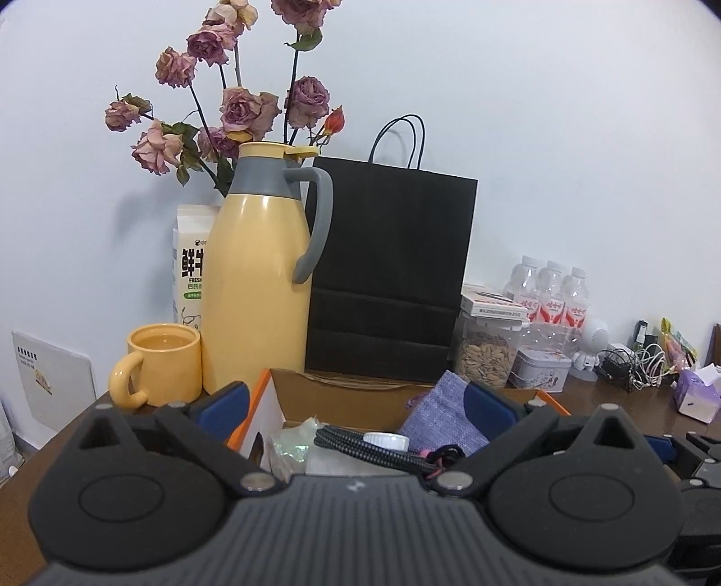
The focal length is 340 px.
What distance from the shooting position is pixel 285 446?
25.3 centimetres

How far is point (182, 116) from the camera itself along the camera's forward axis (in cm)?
54.0

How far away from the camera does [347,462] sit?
0.200 meters

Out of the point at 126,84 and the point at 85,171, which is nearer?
the point at 126,84

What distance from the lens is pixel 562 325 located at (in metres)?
0.581

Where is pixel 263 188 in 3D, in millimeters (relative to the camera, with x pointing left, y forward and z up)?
(105, 351, 125)

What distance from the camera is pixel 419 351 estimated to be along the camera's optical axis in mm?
520

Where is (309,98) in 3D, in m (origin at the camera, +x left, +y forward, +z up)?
(0.062, 0.375, 0.262)

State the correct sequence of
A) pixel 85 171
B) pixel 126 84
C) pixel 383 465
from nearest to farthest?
pixel 383 465 < pixel 126 84 < pixel 85 171

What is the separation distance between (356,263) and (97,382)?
75.3 centimetres

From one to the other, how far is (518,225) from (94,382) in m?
1.079

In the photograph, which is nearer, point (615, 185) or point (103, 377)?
point (615, 185)

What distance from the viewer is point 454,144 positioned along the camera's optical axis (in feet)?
1.839

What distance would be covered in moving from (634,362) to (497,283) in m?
0.413

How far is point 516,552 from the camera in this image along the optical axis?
0.037 metres

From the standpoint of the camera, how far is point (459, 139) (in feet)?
1.828

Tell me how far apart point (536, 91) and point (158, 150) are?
69.3 centimetres

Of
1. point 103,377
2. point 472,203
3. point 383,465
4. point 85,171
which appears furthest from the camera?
point 103,377

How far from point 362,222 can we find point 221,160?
24.2 cm

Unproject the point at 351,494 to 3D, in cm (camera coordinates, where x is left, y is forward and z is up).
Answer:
(0.1, 5.5, -3.6)

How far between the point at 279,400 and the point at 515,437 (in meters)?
0.315

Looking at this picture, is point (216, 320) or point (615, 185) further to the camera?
point (615, 185)

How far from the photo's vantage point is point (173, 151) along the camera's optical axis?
367 millimetres
